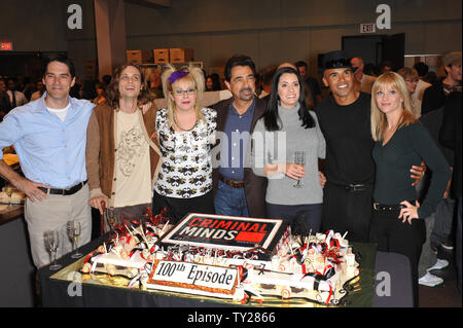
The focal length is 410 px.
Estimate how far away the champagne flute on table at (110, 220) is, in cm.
221.3
